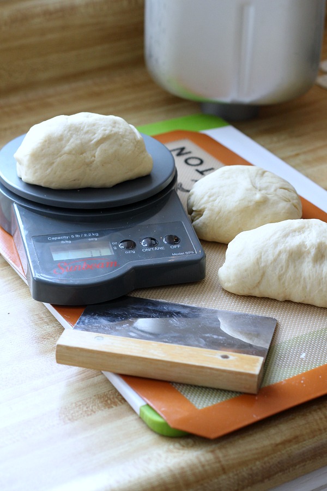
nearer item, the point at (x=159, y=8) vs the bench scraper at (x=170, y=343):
The bench scraper at (x=170, y=343)
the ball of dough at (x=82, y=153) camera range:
0.75 meters
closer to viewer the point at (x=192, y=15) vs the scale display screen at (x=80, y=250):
The scale display screen at (x=80, y=250)
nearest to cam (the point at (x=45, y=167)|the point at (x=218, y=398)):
The point at (x=218, y=398)
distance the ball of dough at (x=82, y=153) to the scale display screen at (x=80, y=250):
0.09 meters
